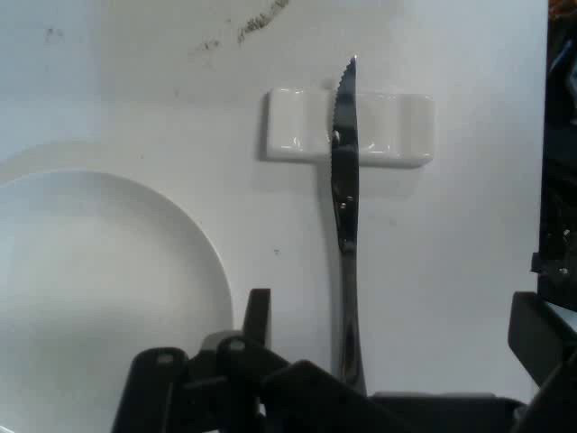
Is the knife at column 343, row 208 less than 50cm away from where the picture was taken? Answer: yep
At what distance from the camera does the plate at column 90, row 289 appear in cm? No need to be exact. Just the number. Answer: 33
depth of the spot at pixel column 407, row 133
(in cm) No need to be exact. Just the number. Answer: 33
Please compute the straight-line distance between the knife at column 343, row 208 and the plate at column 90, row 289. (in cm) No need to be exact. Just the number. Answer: 16
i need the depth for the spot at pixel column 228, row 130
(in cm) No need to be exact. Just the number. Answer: 34
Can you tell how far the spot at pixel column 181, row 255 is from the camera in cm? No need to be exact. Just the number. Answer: 33
